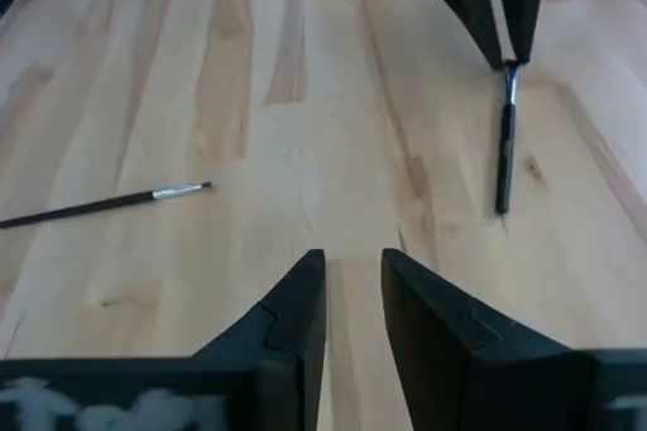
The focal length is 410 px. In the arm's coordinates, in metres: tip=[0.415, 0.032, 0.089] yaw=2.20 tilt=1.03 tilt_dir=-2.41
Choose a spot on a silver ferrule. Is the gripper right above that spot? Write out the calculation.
Silver ferrule: at (173, 191)
Spot straight below the gripper: (378, 370)
Gap right in the picture ≈ -0.120 m
Gap up in the picture ≈ 0.112 m
Picture right, in the arm's axes = (cos(yaw), sin(yaw)) = (cos(2.20), sin(2.20)) = (-0.589, 0.808)
Picture up, in the arm's axes = (-sin(yaw), cos(yaw)) = (-0.808, -0.589)
Move = gap right * picture right + gap up * picture up = -0.120 * (-0.589, 0.808) + 0.112 * (-0.808, -0.589) = (-0.020, -0.163) m
Goal = tip + move = (0.415, 0.032) + (-0.020, -0.163) = (0.395, -0.131) m
Length of the move = sqrt((-0.020)^2 + (-0.163)^2) = 0.164 m
Lined up (within 0.02 m)? 0.164 >= 0.02, so no
